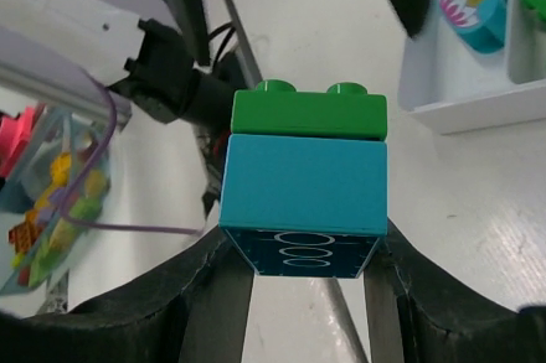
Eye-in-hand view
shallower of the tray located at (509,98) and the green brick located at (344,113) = green brick
